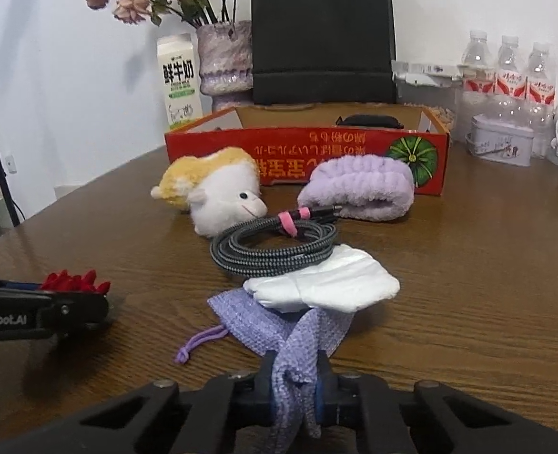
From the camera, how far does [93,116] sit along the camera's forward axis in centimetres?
97.6

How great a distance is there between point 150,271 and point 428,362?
21.1cm

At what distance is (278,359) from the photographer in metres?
0.12

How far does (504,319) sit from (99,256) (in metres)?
0.33

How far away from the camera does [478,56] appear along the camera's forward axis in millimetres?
520

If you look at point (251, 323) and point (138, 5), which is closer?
point (251, 323)

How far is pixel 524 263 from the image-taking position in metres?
0.23

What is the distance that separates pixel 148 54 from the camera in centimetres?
81.1

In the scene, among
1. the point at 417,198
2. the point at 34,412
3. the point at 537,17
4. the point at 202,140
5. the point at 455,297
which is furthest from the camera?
the point at 537,17

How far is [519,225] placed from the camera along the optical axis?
0.29m

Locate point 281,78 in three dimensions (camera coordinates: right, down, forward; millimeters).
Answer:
(2, -271, 608)

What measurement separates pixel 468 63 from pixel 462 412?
66.1 cm

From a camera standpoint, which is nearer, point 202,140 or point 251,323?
point 251,323

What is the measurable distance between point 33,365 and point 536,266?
0.38 m

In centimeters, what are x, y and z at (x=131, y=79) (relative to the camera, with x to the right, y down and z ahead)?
(-40.7, -42.0, 86.7)

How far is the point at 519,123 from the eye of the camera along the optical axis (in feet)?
1.67

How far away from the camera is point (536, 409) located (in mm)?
122

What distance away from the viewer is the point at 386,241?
278 millimetres

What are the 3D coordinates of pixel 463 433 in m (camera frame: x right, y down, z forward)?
(0.037, 0.041, 0.055)

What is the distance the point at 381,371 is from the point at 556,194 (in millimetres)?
396

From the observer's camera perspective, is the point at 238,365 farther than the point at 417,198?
No

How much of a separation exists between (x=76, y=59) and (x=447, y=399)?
1.23 meters

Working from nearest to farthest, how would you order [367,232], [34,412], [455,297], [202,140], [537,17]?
[34,412]
[455,297]
[367,232]
[202,140]
[537,17]
